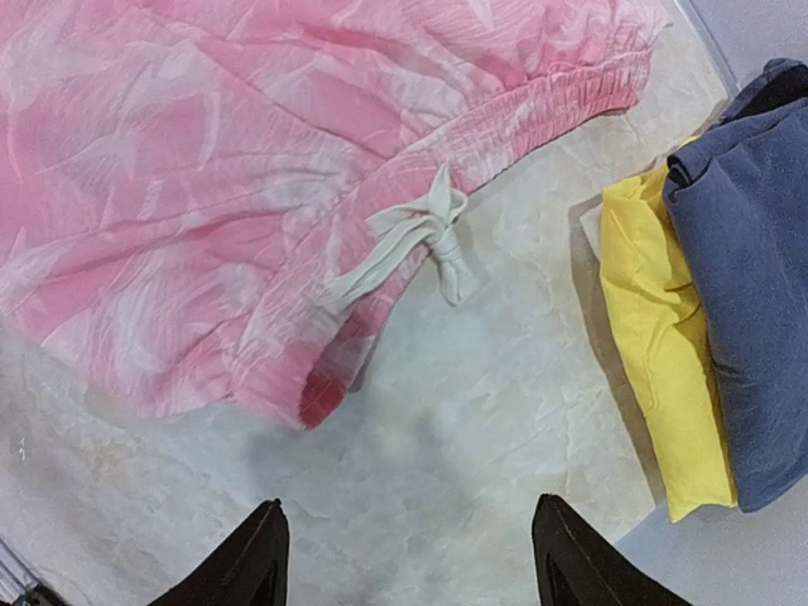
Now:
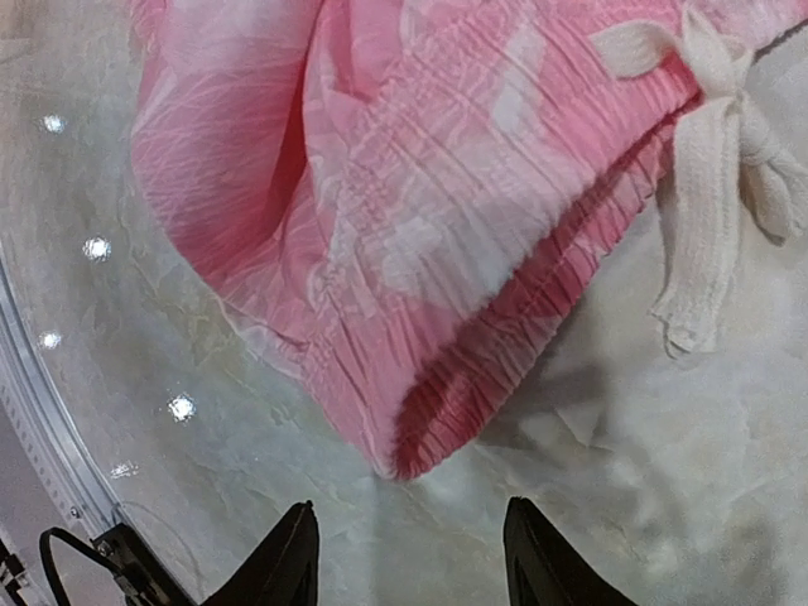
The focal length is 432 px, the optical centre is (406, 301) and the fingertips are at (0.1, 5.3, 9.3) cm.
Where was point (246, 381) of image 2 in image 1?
[132, 491]
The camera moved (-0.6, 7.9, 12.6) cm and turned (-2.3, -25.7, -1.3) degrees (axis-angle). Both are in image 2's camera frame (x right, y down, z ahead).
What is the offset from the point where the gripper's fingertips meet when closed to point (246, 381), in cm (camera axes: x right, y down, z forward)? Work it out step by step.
In image 1: (132, 491)
Lens distortion: too large to triangulate
Depth ≈ 15.7 cm
Right of the camera ≈ -6.1 cm
Down from the camera ≈ 3.1 cm
Offset = (right, down, depth) - fingertips = (-6.1, 3.1, 15.7) - (0.1, 5.3, 9.3) = (-6.2, -2.2, 6.4) cm
Between the fingers? no
